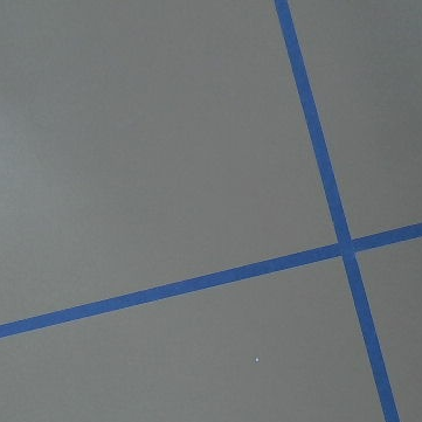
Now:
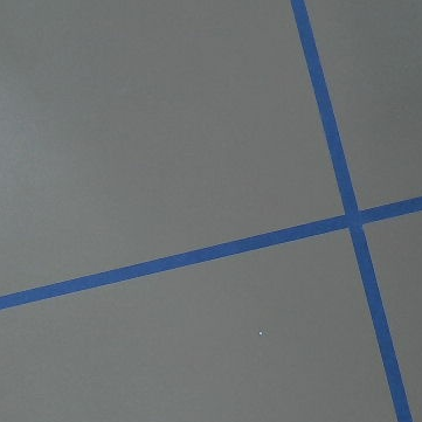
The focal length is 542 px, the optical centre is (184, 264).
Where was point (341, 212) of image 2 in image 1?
[334, 240]
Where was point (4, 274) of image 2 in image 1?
[6, 302]
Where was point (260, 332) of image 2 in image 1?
[256, 358]
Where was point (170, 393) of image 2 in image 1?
[169, 418]
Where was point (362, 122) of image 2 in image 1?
[354, 153]
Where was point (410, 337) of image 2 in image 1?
[403, 362]
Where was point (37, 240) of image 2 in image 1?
[39, 268]
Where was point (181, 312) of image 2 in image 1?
[180, 339]
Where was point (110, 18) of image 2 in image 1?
[109, 53]
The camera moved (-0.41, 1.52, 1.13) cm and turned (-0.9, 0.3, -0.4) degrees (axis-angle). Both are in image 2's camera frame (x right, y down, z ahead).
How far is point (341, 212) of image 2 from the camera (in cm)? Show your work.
In image 1: (334, 240)
Lens distortion: small
Without the rotation = (334, 240) rotated by (0.9, -0.3, 0.4) degrees = (331, 233)
Shift in y = 233 - 212 = 21 px
Pixels from centre = 233 - 264 = -31 px
Depth = (focal length · move down - pixels from centre · move ahead) / shift = (542 · 1.52 - (-31) · 1.13) / 21 = (823.84 - (-35.03)) / 21 = 858.87 / 21 = 40.9 cm
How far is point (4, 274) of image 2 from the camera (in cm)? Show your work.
In image 1: (6, 302)
Lens distortion: small
Without the rotation = (6, 302) rotated by (0.9, -0.3, 0.4) degrees = (3, 292)
Shift in y = 292 - 274 = 18 px
Pixels from centre = 292 - 264 = 28 px
Depth = (focal length · move down - pixels from centre · move ahead) / shift = (542 · 1.52 - 28 · 1.13) / 18 = (823.84 - 31.64) / 18 = 792.2 / 18 = 44.0 cm
